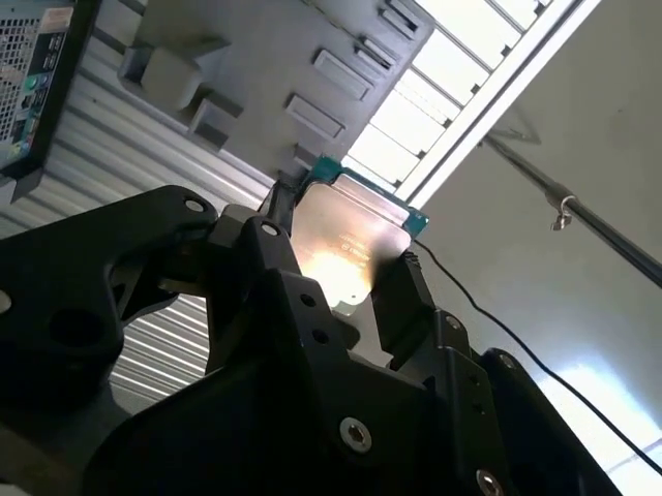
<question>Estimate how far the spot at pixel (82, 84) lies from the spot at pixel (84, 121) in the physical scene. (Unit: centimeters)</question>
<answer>4 cm</answer>
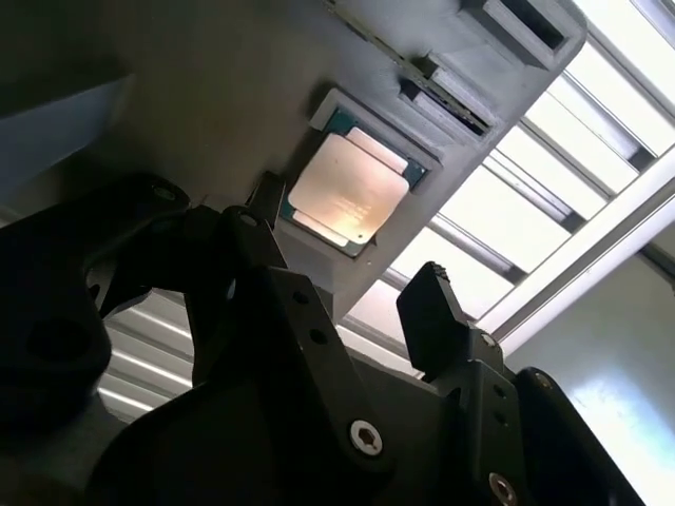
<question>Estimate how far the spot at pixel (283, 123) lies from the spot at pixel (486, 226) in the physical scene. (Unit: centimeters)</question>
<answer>11 cm</answer>
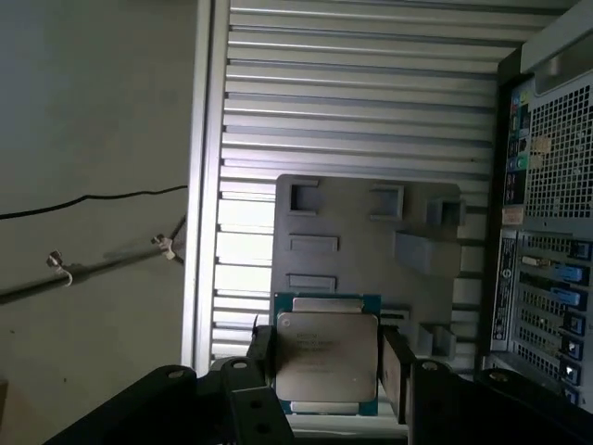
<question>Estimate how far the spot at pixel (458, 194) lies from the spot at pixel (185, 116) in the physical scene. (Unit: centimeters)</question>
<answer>107 cm</answer>
